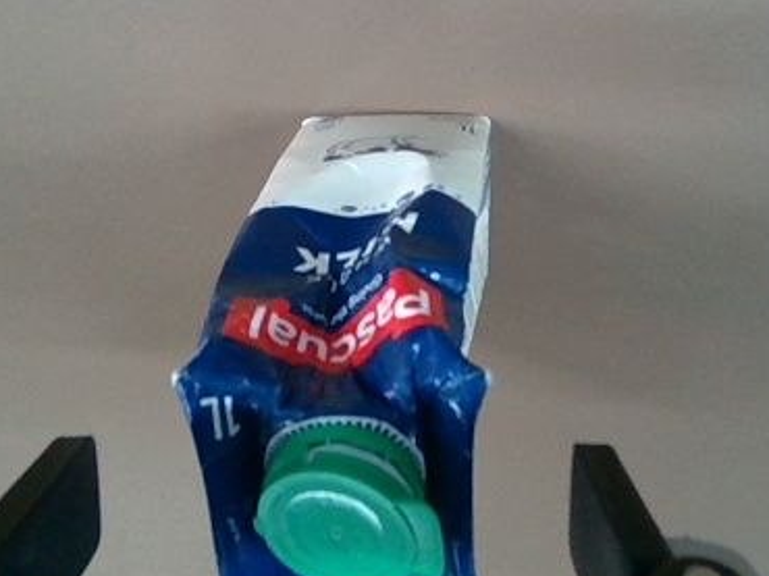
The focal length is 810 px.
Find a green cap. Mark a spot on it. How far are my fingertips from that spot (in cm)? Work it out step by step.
Where the fingertips would meet: pixel (342, 462), depth ≈ 16.4 cm
Green cap: pixel (346, 518), depth ≈ 14.0 cm
Forward = object depth - fingertip depth = 14.0 - 16.4 = -2.4 cm
Right of the fingertips ≈ 0.2 cm
Down from the fingertips ≈ 0.1 cm
Distance = √(forward² + right² + down²) = √((-2.4)² + 0.2² + 0.1²) = 2.4 cm
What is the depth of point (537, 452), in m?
0.360
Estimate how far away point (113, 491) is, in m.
0.387
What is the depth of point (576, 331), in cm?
33.9
